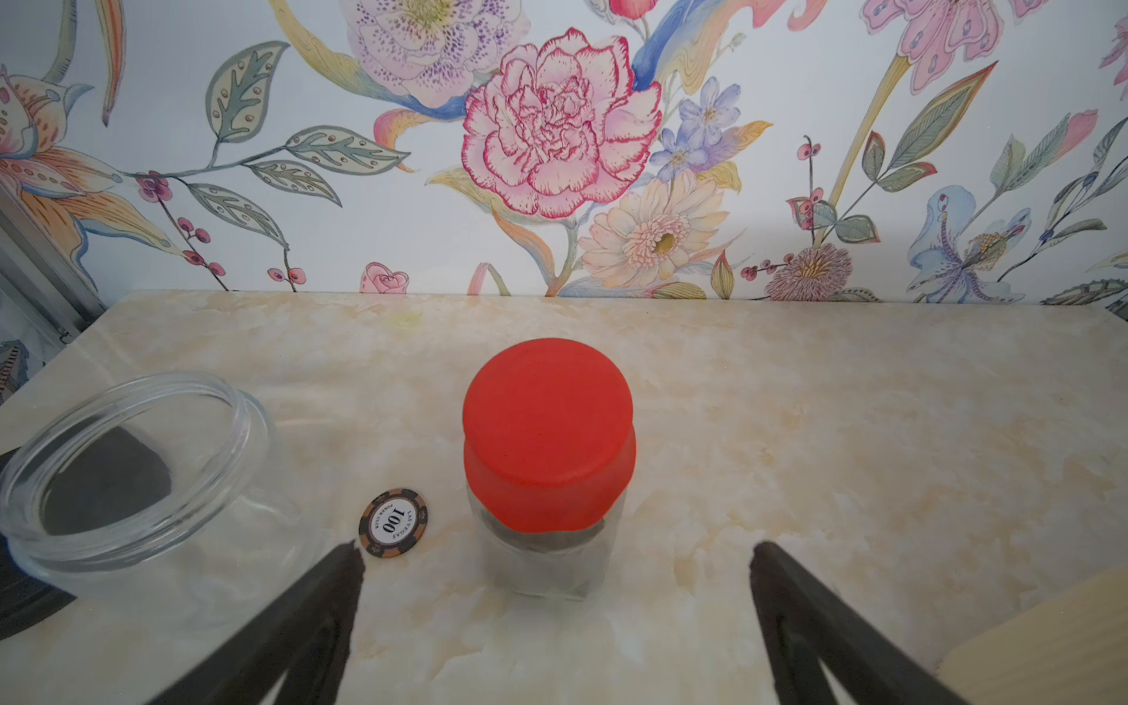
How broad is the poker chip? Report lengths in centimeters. Roughly 3.9cm.
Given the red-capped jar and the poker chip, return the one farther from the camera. The poker chip.
